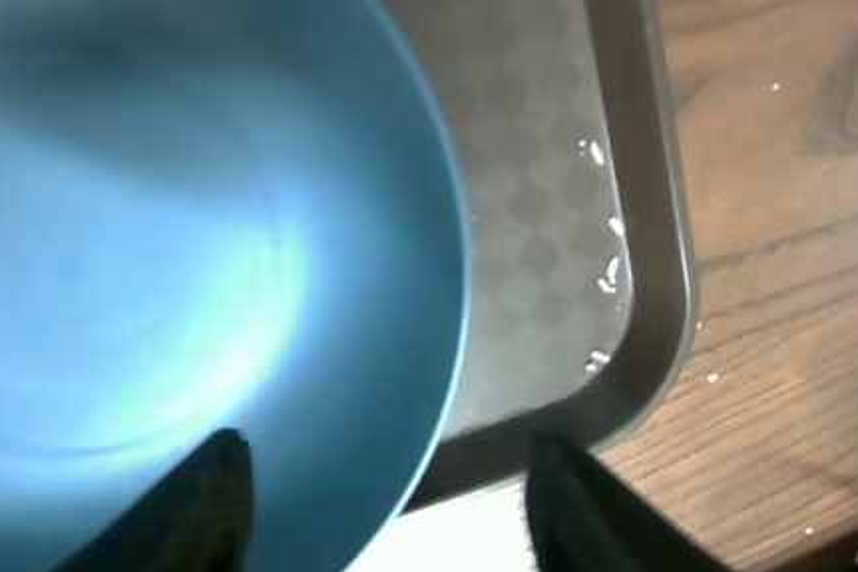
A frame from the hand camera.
Is the target, the dark-brown serving tray @ (536,112), left or right of where the fingers are?
A) left B) right
=> B) right
Please estimate the fingertips' distance from the large dark-blue bowl @ (40,172).
A) 19.7 centimetres B) 13.0 centimetres
=> B) 13.0 centimetres
From the fingertips, how far forward (along the gripper axis) is the dark-brown serving tray @ (536,112)?
A) 24.8 centimetres B) 50.3 centimetres C) 12.2 centimetres
=> C) 12.2 centimetres
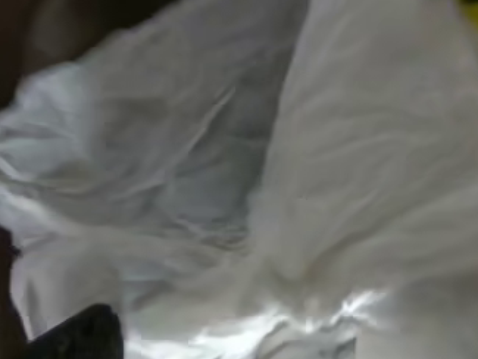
Please estimate the fingertips' distance from the crumpled white tissue @ (278,217). I need it in cm.
=> 2.3 centimetres
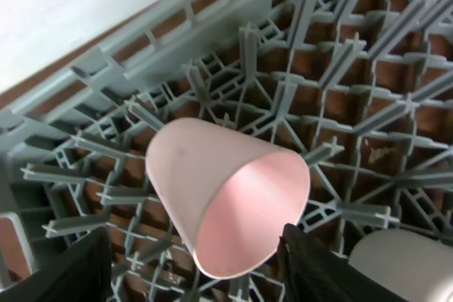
Please estimate the fingertips' distance from the big grey lattice dishwasher rack @ (26,151).
A) 55.7 centimetres B) 121.1 centimetres C) 25.6 centimetres
=> C) 25.6 centimetres
